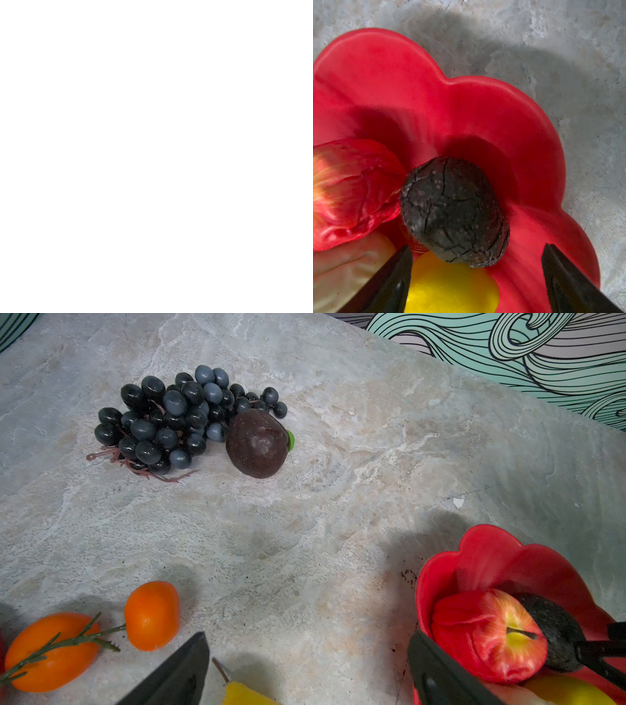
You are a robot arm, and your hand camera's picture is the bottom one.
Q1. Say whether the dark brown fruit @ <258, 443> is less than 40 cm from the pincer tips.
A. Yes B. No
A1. A

